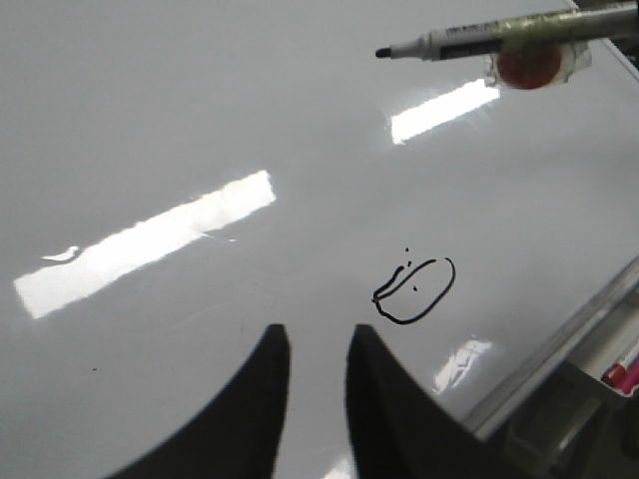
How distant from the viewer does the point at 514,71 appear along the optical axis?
232 mm

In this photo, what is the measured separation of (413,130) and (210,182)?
8.03 inches

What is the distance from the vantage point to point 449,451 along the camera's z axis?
0.222 feet

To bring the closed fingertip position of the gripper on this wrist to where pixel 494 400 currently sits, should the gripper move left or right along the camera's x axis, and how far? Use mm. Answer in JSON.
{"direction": "right", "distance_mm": 122}

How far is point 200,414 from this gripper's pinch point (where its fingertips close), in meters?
0.046

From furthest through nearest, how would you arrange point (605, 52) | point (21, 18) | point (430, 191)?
1. point (605, 52)
2. point (430, 191)
3. point (21, 18)

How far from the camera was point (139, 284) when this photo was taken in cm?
29.2

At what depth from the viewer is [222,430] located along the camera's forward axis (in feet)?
0.230

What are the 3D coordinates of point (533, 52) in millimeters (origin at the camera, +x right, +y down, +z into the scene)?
(97, -76, 226)

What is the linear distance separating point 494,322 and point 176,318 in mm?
239

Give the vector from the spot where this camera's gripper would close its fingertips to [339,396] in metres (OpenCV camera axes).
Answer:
(0.013, 0.077, 0.190)

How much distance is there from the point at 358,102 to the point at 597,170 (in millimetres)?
288

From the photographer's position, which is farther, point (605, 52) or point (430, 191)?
point (605, 52)

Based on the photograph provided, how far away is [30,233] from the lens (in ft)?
0.927

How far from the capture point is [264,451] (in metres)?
0.066

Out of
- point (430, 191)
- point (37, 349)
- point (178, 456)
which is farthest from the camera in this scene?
point (430, 191)

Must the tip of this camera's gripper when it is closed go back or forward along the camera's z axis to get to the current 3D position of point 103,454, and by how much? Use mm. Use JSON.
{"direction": "forward", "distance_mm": 131}

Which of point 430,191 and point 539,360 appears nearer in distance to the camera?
point 539,360

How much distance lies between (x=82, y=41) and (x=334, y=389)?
0.300 m

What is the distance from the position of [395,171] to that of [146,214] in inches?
8.18

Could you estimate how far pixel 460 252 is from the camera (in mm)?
403

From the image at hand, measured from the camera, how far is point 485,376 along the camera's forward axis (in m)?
0.355

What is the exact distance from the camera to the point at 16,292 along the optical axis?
26.6 cm

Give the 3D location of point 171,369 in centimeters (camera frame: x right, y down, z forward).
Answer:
(-8.3, 8.4, 27.7)

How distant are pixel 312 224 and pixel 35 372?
7.49 inches

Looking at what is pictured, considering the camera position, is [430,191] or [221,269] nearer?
[221,269]

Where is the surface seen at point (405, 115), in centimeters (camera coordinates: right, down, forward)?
(8.0, -9.7, 45.9)
